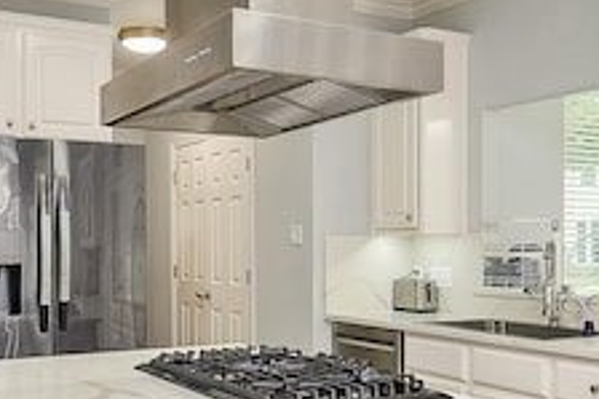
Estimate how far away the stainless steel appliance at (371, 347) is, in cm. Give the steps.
Endpoints: (331, 341), (404, 353)
Actual size ≈ 37.4 cm
Size in the image = √((404 - 331)² + (353 - 341)²) = 74 px
Focal length ≈ 910 px
Depth = focal length × actual size / size in the image = 910 × 37.4 / 74 = 459.9 cm
